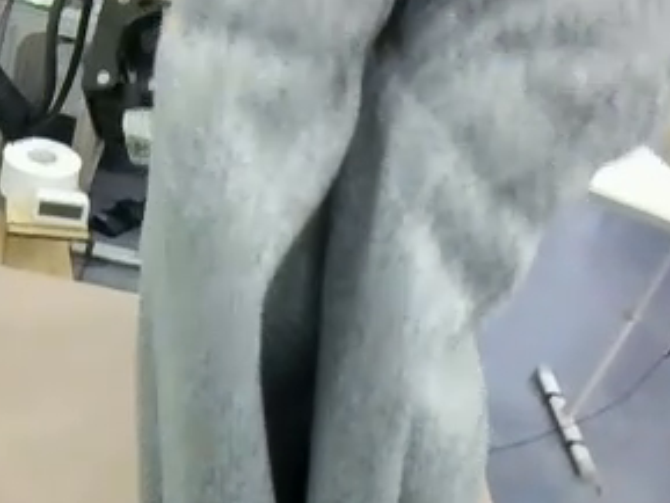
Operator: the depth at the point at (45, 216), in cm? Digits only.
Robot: 197.3
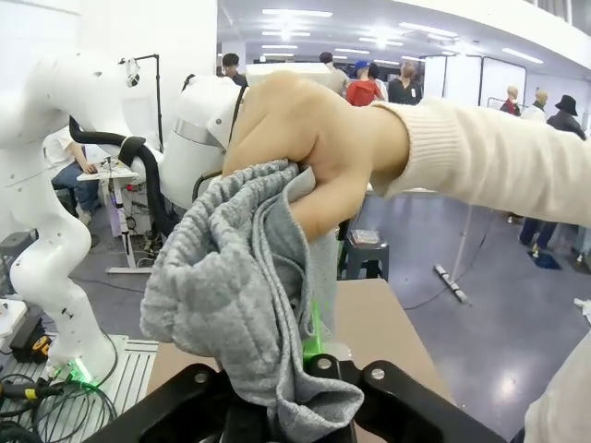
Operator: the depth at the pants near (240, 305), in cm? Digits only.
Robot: 8.8
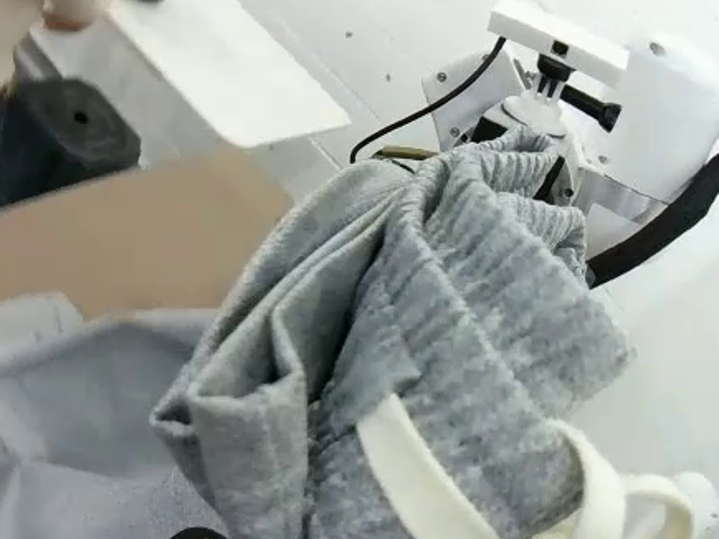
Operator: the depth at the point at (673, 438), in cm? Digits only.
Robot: 173.2
